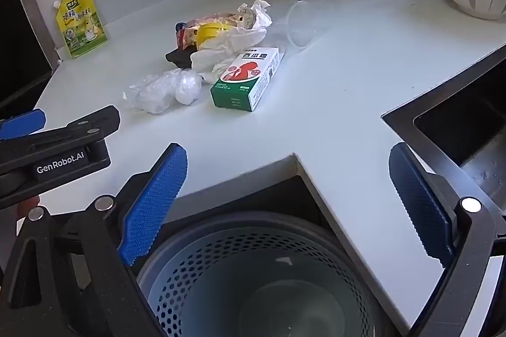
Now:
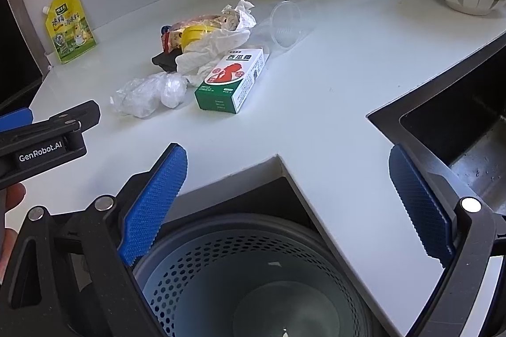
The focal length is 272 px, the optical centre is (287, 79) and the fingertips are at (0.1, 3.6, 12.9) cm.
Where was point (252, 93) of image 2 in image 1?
[267, 92]
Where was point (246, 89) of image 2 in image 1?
[262, 88]
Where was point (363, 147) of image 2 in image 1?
[377, 147]
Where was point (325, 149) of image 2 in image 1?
[340, 148]
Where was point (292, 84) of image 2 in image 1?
[308, 83]
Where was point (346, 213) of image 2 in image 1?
[361, 211]
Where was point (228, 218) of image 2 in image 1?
[239, 215]
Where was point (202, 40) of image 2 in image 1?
[217, 38]
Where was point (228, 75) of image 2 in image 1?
[244, 73]
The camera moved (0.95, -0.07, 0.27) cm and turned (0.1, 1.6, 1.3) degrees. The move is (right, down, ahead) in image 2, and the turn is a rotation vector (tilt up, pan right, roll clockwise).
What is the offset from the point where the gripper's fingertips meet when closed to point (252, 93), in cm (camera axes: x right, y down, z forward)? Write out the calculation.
In image 1: (267, 92)
Lens distortion: small
Corrected for the turn = (267, 92) rotated by (-0.1, -1.6, -1.3) degrees = (260, 93)
Disparity in x = 260 - 252 = 8 px, too small to triangulate
Depth by eye: about 33.1 cm
Right of the camera = (x - centre x) * depth / focal length = (252 - 287) * 33.1 / 272 = -4.3 cm
Down from the camera = (y - centre y) * depth / focal length = (93 - 79) * 33.1 / 272 = 1.7 cm
Offset = (right, down, depth) - fingertips = (-4.3, 1.7, 33.1) - (0.1, 3.6, 12.9) = (-4.4, -1.9, 20.2) cm
If I closed now, would that point be between the fingertips? no
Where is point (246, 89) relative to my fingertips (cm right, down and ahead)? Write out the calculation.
In image 1: (262, 88)
Lens distortion: small
Corrected for the turn = (262, 88) rotated by (-0.1, -1.6, -1.3) degrees = (255, 89)
Disparity in x = 255 - 246 = 9 px, too small to triangulate
Depth by eye: about 32.4 cm
Right of the camera = (x - centre x) * depth / focal length = (246 - 287) * 32.4 / 272 = -4.9 cm
Down from the camera = (y - centre y) * depth / focal length = (89 - 79) * 32.4 / 272 = 1.2 cm
Offset = (right, down, depth) - fingertips = (-4.9, 1.2, 32.4) - (0.1, 3.6, 12.9) = (-5.0, -2.4, 19.5) cm
If I closed now, would that point be between the fingertips? no
